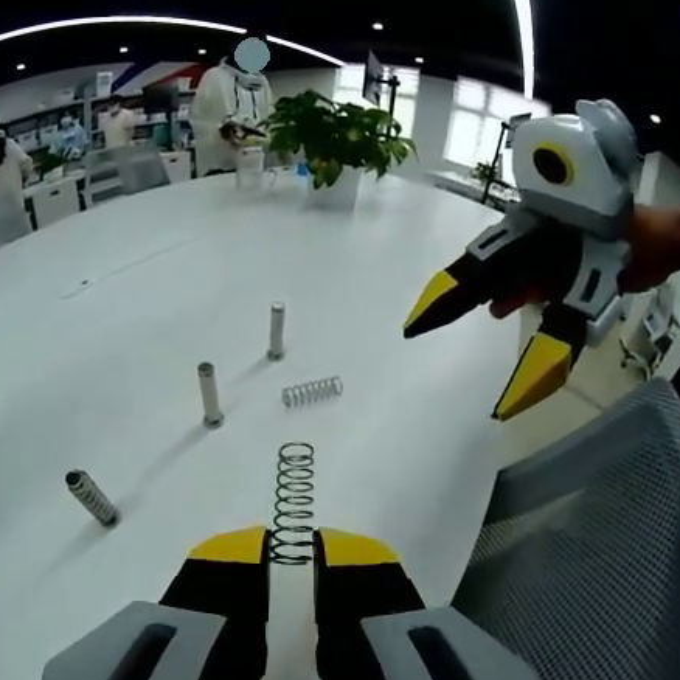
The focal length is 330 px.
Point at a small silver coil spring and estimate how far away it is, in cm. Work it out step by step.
Location: (322, 388)
Edges: (283, 399), (342, 384)
Span in the image = √((342 - 283)² + (399 - 384)²) = 61 px
True span ≈ 5.5 cm
Distance from the camera = focal length × true span / span in the image = 330 × 5.5 / 61 = 29.8 cm
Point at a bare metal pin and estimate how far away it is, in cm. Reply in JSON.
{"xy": [207, 373], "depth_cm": 22.0}
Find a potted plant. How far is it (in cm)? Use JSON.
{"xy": [345, 140], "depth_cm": 62.5}
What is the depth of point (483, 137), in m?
3.437
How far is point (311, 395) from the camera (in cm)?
28.6
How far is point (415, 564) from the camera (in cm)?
18.6
